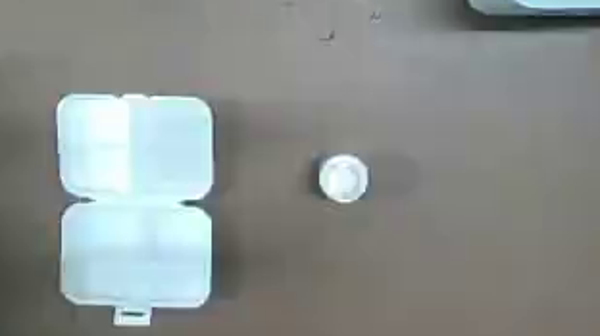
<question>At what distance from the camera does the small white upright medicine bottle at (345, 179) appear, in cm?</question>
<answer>About 50.7cm</answer>
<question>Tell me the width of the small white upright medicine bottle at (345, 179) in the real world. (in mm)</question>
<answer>About 33mm</answer>
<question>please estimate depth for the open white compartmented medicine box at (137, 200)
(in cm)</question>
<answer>About 54.1cm</answer>
